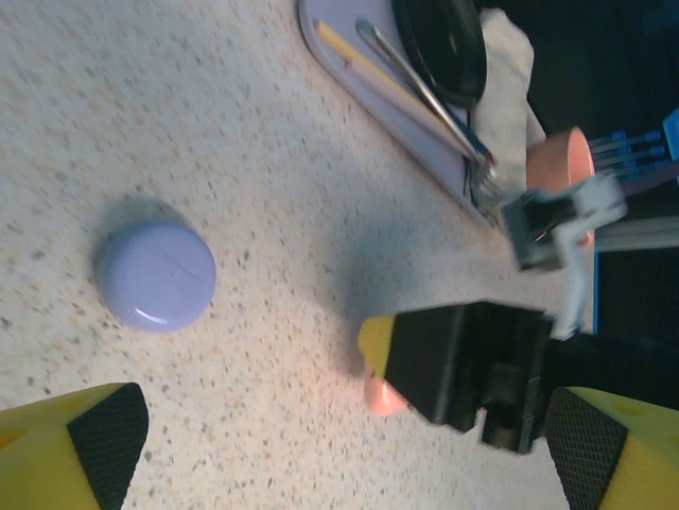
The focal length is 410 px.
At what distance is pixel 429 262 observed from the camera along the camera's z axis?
36.1 cm

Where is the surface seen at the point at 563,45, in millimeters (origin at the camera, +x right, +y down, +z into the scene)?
(279, -260, 508)

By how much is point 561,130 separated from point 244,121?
0.573 meters

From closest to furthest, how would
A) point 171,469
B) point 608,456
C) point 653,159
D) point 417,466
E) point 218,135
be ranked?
point 608,456 → point 171,469 → point 218,135 → point 417,466 → point 653,159

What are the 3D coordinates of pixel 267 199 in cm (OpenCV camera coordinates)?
(-4.2, -3.2, 24.1)

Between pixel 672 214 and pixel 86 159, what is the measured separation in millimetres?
917

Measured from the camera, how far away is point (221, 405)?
0.208m

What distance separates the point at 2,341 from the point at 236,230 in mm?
110

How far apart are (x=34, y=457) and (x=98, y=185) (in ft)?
0.463

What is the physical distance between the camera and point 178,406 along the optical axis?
193 millimetres

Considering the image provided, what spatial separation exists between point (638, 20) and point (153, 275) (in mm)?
575

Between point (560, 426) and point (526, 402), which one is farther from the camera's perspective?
point (526, 402)

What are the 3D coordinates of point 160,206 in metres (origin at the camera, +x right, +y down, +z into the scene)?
(-0.085, -0.023, 0.195)

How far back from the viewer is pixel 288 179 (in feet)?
0.832

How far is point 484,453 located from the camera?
404 millimetres

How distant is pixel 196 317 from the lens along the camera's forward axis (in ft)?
0.608

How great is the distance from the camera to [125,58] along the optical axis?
18.9 cm

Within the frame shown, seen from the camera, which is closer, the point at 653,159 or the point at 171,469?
the point at 171,469

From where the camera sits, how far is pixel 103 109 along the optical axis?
0.180 m

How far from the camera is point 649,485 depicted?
0.065 metres

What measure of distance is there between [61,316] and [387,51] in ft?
0.943

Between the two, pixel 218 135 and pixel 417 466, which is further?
pixel 417 466

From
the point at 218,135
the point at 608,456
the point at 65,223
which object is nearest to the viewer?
the point at 608,456
